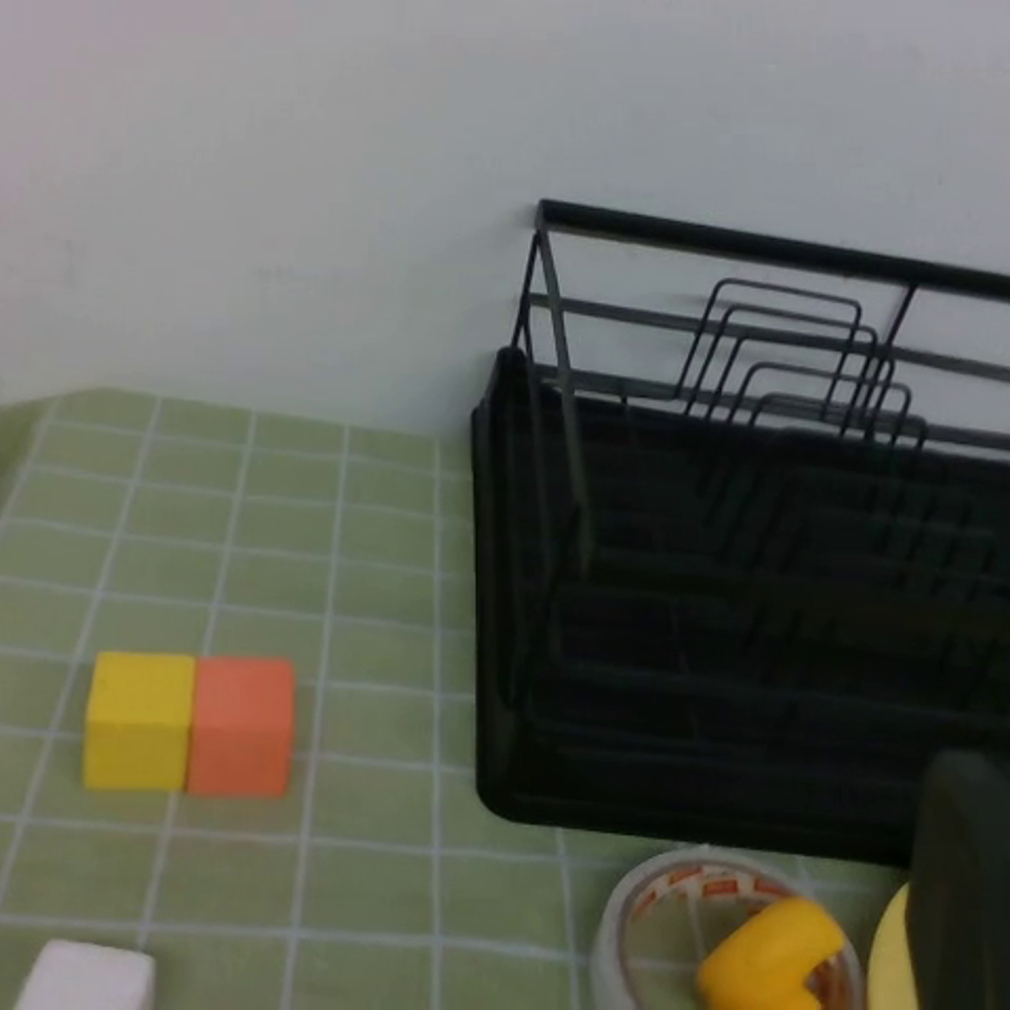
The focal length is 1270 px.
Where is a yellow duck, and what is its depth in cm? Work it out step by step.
Pixel: (756, 968)
Edges: (712, 954), (834, 954)
Size in the image = 834 - 712 = 122 px
True size ~ 4.3 cm
Depth = focal length * true size / size in the image = 1270 * 4.3 / 122 = 44.8 cm
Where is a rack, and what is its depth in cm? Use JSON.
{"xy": [771, 588], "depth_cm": 44.3}
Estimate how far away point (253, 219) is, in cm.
69.1
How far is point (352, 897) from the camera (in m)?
0.471
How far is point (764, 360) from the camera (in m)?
0.768
